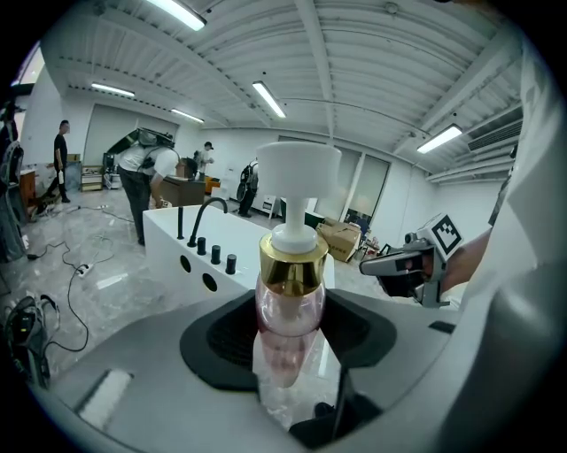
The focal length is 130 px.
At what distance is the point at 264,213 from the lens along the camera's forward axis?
409.4 centimetres

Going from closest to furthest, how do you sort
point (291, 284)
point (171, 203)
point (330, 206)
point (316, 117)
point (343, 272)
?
point (291, 284), point (171, 203), point (343, 272), point (316, 117), point (330, 206)

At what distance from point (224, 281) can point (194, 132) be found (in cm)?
649.1

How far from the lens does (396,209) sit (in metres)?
3.011

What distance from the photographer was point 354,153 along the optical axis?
331.1 cm

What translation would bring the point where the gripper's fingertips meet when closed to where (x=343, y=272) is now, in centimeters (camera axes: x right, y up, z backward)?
(95.1, -73.5, -193.1)

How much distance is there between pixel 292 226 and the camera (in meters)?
0.072

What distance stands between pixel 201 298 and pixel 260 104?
409.9 cm

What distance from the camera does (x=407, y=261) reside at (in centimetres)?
16.7

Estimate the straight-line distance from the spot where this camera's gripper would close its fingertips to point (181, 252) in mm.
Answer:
803

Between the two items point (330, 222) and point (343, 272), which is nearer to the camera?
point (343, 272)

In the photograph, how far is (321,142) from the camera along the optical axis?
11.397ft

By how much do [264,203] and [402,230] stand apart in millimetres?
4002

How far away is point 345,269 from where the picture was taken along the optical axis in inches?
85.82

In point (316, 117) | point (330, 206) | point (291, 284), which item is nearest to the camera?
point (291, 284)

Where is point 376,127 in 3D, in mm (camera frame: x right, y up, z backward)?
(2033, 2191, -2254)

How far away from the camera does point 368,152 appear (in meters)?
3.106

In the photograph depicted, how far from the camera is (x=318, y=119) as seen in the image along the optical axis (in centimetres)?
290.5

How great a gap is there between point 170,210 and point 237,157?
13.276ft

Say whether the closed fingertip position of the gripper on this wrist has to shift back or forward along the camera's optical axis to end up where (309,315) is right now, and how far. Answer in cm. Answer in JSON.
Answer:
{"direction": "back", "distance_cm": 2.7}

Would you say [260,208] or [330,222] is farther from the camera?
[260,208]

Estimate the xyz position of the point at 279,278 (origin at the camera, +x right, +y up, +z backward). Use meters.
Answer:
(-0.003, -0.031, -0.075)

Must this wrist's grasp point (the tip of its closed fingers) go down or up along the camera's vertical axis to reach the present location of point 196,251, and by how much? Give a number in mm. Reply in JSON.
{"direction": "down", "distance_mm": 84}

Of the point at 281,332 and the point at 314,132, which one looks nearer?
the point at 281,332

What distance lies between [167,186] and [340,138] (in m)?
4.065

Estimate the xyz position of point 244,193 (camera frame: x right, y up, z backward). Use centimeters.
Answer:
(-100.4, 80.5, -322.1)

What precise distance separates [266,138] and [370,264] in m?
4.802
